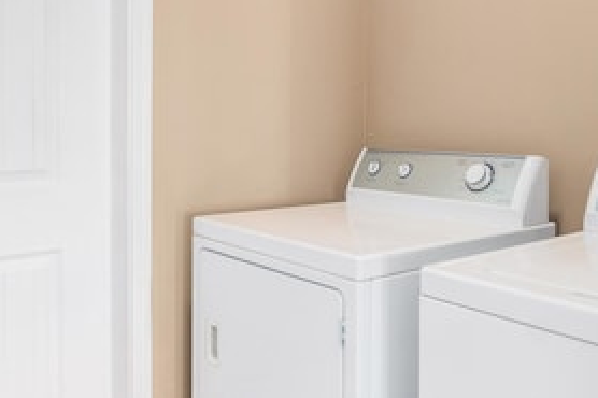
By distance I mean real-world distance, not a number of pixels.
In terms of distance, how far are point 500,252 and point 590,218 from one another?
0.34 m

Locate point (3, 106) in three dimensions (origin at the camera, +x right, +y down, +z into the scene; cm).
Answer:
(-73, -23, 160)

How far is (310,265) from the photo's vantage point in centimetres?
132

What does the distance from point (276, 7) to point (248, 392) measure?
1104 mm

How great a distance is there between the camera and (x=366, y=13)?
2.18 meters

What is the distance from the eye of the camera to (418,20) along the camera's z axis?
1996mm

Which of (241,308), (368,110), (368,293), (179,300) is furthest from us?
(368,110)

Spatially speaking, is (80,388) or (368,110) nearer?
(80,388)

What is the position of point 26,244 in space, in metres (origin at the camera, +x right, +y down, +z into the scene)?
(-0.68, 0.11, 1.67)

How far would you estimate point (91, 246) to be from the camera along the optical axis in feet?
5.84

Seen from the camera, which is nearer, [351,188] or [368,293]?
[368,293]

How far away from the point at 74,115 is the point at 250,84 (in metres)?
0.50

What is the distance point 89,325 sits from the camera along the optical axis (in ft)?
5.89

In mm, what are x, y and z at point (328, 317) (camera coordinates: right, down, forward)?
(59, 225, 1284)

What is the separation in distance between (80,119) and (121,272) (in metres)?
0.42

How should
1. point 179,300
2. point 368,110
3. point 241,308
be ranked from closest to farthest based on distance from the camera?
point 241,308
point 179,300
point 368,110

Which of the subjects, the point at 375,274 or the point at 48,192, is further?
the point at 48,192

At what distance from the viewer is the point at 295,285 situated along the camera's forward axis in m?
1.36

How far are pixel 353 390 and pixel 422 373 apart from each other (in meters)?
0.16

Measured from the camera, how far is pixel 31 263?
1689mm

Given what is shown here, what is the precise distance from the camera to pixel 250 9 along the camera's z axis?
1871mm

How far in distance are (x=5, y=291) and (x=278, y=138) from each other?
0.85m

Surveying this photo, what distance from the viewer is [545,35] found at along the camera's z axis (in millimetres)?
1670
